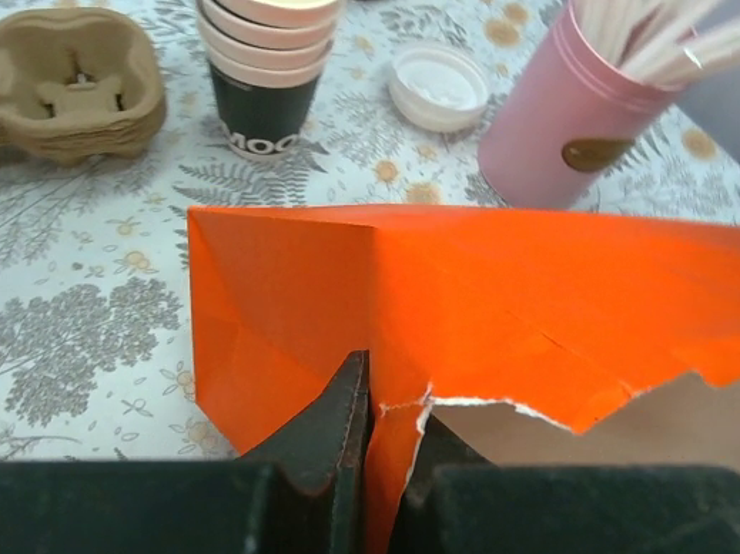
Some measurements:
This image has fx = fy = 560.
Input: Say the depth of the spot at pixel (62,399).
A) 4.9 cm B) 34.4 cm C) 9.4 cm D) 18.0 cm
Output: B)
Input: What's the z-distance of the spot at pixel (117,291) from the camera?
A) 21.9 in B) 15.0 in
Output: B)
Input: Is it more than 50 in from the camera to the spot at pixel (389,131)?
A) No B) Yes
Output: A)
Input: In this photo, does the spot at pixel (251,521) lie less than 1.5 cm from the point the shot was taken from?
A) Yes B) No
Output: B)
